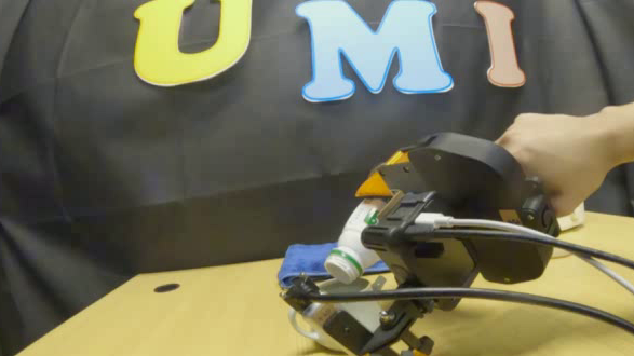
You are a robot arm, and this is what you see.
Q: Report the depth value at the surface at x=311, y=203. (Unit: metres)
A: Approx. 0.802 metres
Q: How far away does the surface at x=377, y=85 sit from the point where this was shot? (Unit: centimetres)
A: Approx. 80.3 centimetres
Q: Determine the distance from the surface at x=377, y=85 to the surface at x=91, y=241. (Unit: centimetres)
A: Approx. 88.7 centimetres
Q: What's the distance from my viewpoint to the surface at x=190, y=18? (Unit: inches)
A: Approx. 31.2 inches
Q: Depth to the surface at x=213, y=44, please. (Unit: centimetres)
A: Approx. 79.3 centimetres
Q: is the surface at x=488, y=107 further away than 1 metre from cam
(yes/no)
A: No
